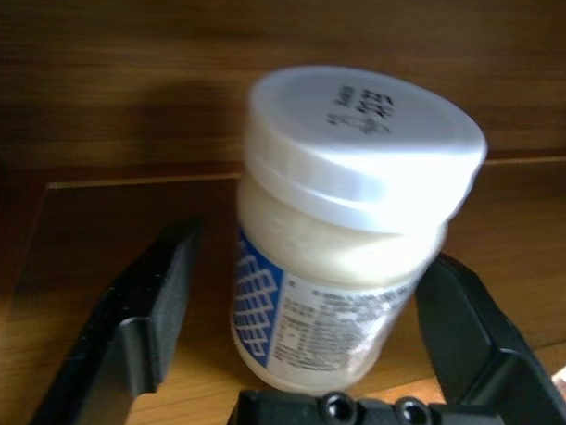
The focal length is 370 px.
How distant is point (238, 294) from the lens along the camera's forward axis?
4.41 inches

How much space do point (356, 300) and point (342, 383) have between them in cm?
4.3

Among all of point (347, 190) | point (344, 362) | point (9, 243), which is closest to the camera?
point (347, 190)

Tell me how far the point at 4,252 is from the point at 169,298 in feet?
0.381

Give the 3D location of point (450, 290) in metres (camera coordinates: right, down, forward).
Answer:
(0.041, 0.019, 0.089)

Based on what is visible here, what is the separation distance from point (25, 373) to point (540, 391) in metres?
0.140

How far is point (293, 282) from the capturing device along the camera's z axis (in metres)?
0.089

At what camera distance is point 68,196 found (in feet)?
0.598

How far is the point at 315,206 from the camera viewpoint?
73 mm

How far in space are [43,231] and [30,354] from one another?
0.204ft

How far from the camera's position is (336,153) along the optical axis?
0.222 ft

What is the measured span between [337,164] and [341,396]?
0.041m

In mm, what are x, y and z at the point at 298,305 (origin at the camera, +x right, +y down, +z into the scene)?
(4, 24, 93)

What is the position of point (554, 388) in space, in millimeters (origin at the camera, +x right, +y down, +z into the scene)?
(52, 34, 68)

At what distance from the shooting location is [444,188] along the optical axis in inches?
2.89

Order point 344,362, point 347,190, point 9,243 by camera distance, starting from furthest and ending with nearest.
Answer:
point 9,243, point 344,362, point 347,190

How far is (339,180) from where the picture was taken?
0.068 meters

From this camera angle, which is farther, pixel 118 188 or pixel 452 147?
pixel 118 188

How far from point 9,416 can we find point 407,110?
0.139m

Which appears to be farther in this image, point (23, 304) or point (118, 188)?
point (118, 188)

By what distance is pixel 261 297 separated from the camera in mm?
100

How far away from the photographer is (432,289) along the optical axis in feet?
0.320

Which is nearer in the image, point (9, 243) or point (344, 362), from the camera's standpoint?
point (344, 362)
